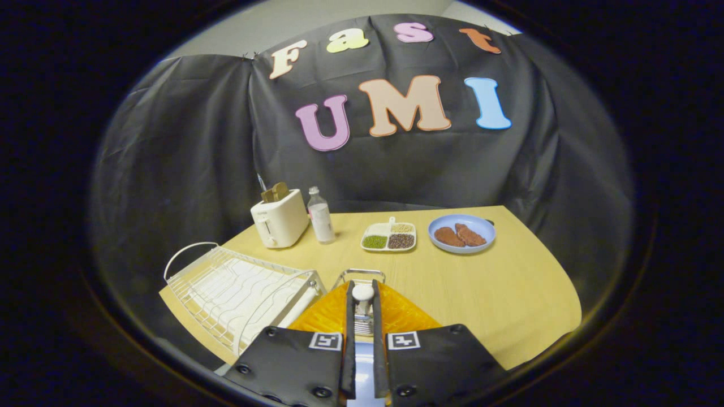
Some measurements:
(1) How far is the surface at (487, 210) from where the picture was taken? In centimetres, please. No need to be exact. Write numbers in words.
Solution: Fifty-nine centimetres
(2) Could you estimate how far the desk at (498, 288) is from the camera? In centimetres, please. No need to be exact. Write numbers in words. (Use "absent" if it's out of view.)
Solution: Twenty-seven centimetres
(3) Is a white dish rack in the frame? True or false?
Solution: True
